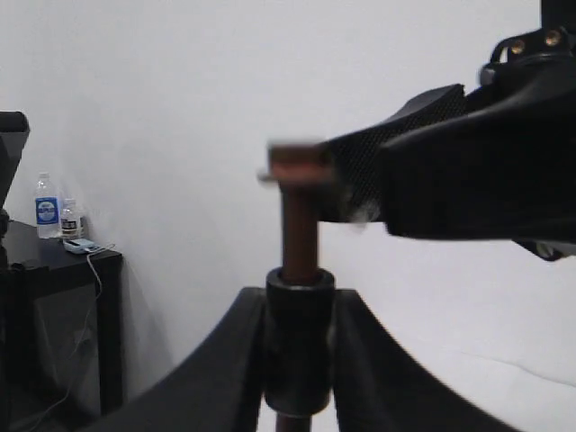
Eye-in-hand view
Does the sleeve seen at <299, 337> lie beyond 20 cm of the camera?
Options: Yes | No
No

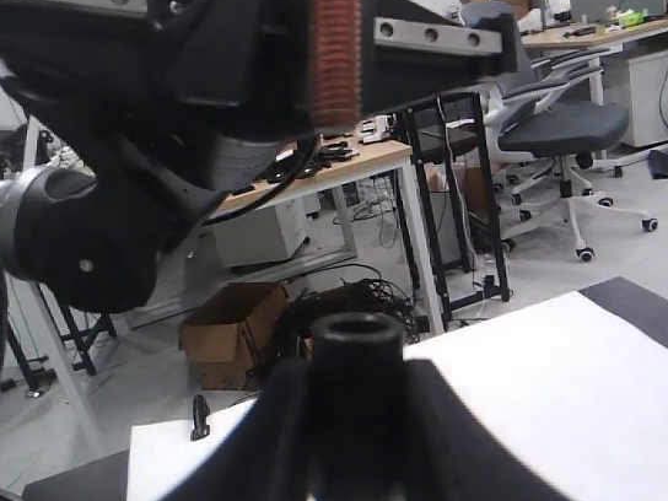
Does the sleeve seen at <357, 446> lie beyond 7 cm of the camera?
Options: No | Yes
Yes

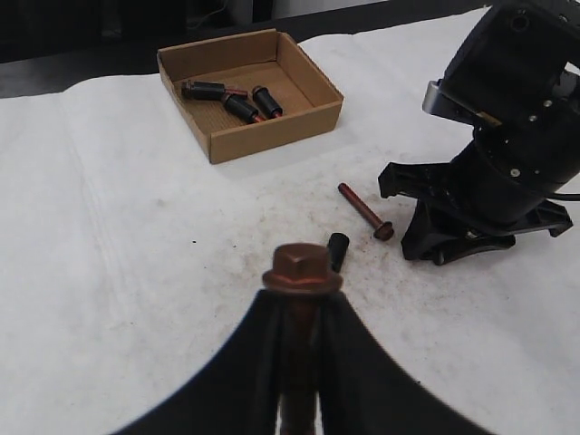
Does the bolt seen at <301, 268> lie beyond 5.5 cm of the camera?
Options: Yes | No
Yes

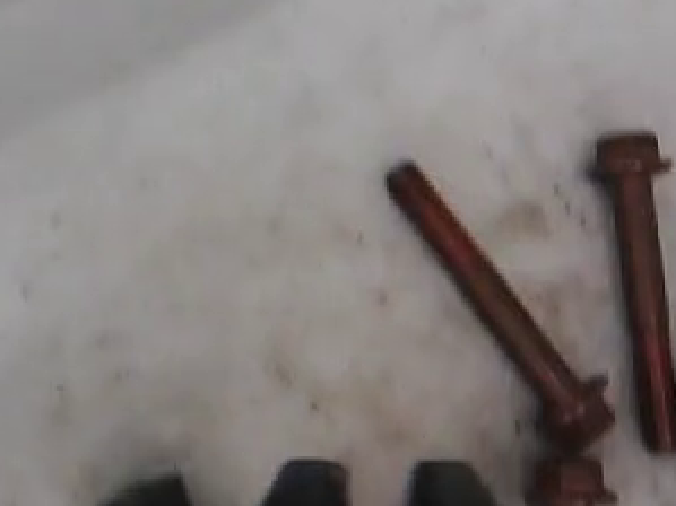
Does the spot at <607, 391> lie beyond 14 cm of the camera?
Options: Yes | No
Yes

